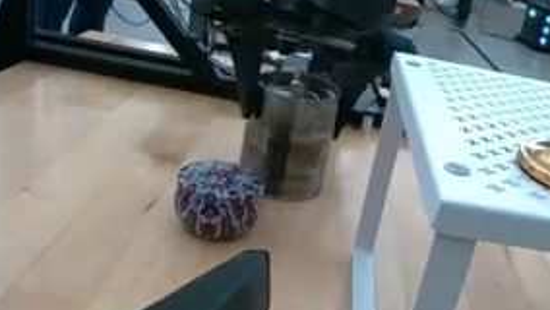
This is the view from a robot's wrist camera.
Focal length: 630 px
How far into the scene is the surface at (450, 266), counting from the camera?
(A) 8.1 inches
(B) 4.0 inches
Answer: A
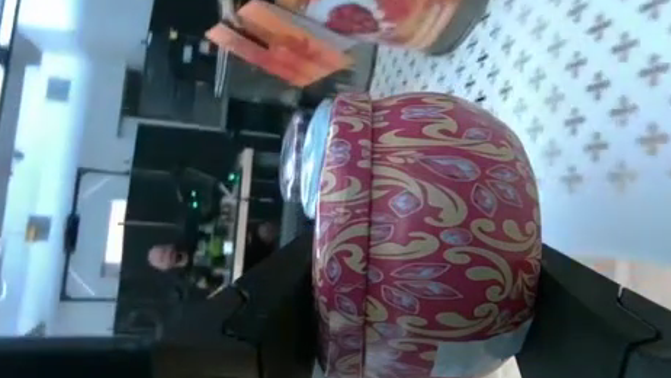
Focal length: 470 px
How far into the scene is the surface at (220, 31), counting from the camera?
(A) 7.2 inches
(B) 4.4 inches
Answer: A
